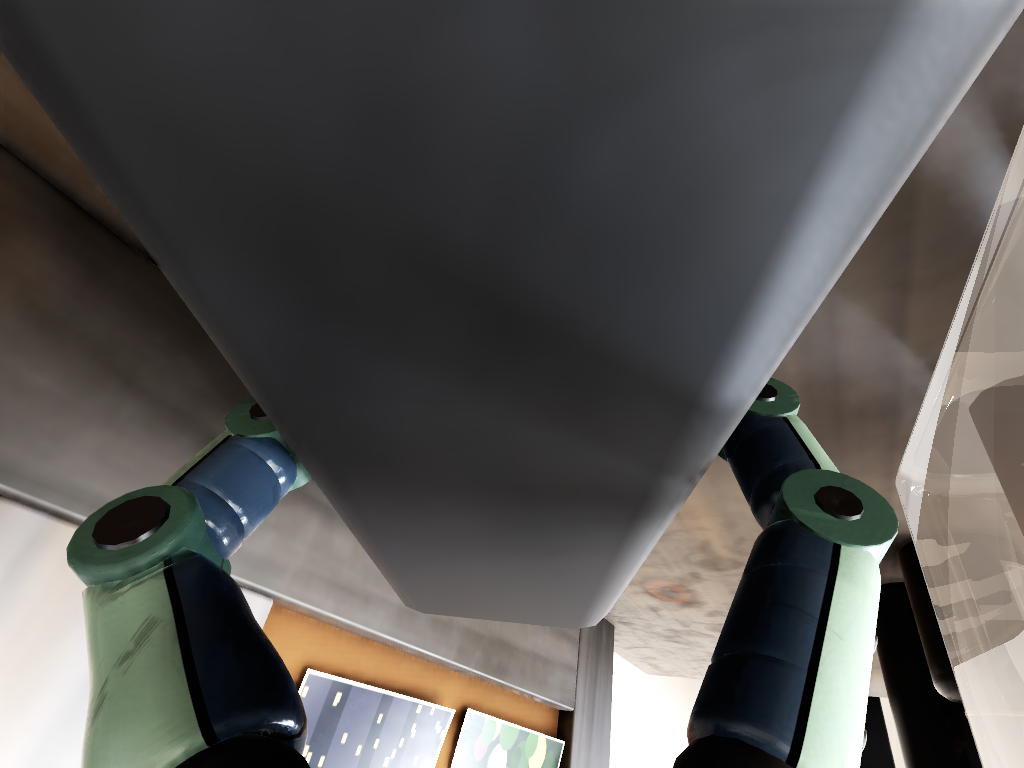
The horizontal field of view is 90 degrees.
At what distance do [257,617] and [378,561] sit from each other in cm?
9.8

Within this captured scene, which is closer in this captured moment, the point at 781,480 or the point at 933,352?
the point at 781,480

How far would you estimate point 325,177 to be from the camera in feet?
0.102

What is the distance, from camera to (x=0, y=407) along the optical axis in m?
0.122

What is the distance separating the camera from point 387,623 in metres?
0.218

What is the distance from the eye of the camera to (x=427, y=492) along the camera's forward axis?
6.9cm

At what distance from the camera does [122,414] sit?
0.144m

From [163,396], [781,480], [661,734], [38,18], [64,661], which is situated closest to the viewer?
[38,18]

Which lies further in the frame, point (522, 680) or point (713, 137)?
point (522, 680)

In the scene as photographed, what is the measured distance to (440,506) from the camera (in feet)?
0.238

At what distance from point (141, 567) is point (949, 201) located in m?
0.150

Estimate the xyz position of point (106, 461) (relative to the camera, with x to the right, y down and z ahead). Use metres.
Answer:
(-0.111, 0.021, 0.139)

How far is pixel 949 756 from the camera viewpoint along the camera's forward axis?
22.6 cm

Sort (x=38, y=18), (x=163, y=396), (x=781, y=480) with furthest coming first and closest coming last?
(x=163, y=396) → (x=781, y=480) → (x=38, y=18)

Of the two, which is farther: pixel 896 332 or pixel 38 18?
pixel 896 332

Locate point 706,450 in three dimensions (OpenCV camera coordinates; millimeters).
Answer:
(21, 7, 56)

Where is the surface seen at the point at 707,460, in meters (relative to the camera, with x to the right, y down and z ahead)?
(0.023, 0.009, 0.060)

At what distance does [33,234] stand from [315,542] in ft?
0.415

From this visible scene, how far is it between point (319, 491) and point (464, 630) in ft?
0.389

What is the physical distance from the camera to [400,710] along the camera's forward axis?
224 millimetres

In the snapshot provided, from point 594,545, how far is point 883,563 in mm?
256

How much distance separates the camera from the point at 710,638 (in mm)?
436

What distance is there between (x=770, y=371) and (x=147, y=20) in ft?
0.166
